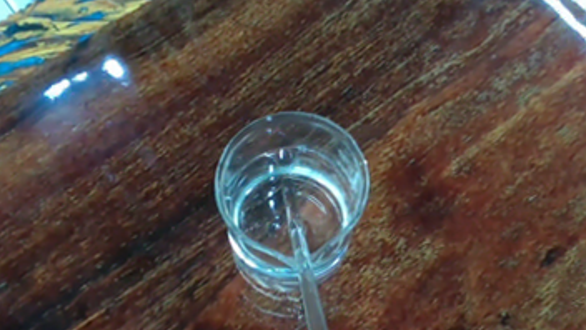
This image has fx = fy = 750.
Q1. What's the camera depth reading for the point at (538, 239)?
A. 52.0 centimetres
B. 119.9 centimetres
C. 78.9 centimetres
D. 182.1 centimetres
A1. A.

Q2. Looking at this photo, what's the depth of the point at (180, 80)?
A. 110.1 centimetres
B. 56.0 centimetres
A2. B.

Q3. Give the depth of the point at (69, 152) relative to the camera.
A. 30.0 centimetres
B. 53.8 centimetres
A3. B.

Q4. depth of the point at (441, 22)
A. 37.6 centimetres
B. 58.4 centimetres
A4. B.

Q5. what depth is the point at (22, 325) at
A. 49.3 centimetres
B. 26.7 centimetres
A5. A.

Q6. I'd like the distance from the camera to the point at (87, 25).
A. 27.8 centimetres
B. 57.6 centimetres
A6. B.

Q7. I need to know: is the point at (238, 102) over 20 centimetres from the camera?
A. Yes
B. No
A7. A.

